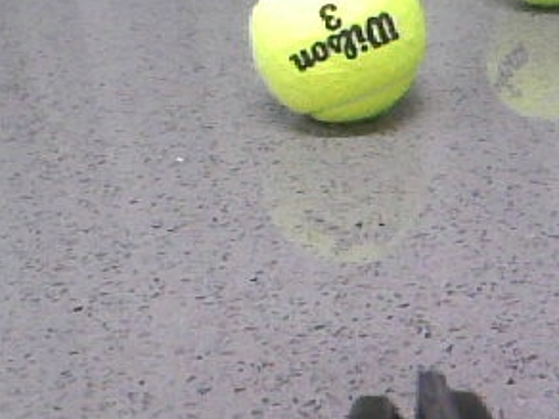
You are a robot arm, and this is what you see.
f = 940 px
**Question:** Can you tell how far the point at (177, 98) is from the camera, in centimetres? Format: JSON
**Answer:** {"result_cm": 42.2}

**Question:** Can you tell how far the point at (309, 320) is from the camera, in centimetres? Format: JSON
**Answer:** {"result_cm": 25.6}

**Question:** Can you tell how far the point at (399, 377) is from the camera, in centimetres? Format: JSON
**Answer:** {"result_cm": 22.9}

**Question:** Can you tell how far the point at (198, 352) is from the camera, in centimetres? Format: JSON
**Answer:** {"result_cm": 24.8}

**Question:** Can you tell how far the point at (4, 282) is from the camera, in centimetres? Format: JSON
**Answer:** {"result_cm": 28.9}

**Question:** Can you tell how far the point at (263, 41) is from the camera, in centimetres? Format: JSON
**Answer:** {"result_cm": 36.2}

